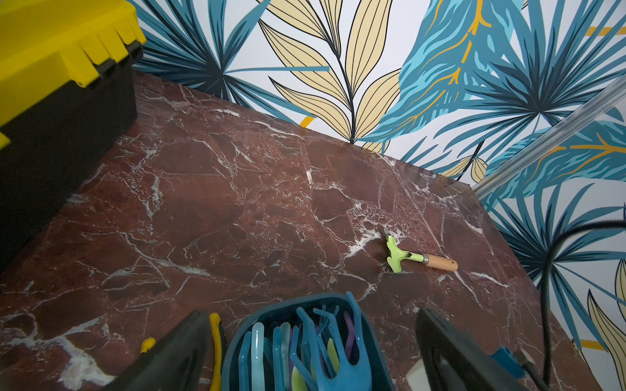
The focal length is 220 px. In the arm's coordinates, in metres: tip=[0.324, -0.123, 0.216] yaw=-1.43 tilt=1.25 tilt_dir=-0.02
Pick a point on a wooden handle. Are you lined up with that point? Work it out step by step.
Wooden handle: at (438, 262)
Going straight down, the gripper lands at: (237, 366)
Error right in the image ≈ 0.361 m
Error up in the image ≈ 0.177 m
Image right, in the arm's axes = (cos(yaw), sin(yaw)) = (cos(-1.43), sin(-1.43)) = (0.140, -0.990)
Image up, in the arm's axes = (-sin(yaw), cos(yaw)) = (0.990, 0.140)
Move = error right × image right + error up × image up = 0.361 × (0.140, -0.990) + 0.177 × (0.990, 0.140) = (0.226, -0.333) m
Target = tip + move = (0.324, -0.123) + (0.226, -0.333) = (0.550, -0.456) m
Distance to move = √(0.226² + (-0.333)²) = 0.402 m
Lined up (within 0.02 m)? 0.402 ≥ 0.02, so no
